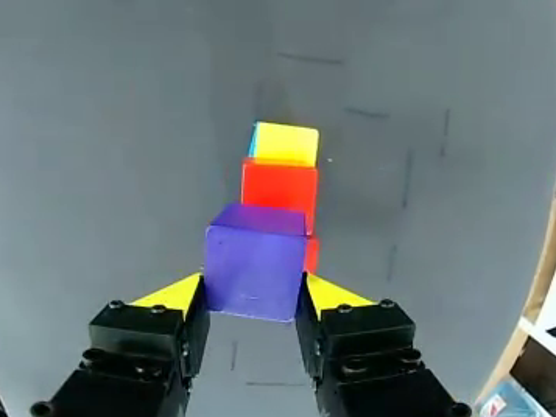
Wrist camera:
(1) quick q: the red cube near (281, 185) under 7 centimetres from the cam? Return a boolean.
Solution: False
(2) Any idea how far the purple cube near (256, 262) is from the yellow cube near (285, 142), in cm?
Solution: 7.9 centimetres
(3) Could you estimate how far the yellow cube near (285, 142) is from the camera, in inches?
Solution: The depth is 6.2 inches.
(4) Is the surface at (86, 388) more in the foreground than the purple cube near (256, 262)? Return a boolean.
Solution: True
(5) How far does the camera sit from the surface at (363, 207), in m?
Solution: Roughly 0.262 metres.
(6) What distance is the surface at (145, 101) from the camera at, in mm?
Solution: 229 millimetres from the camera.
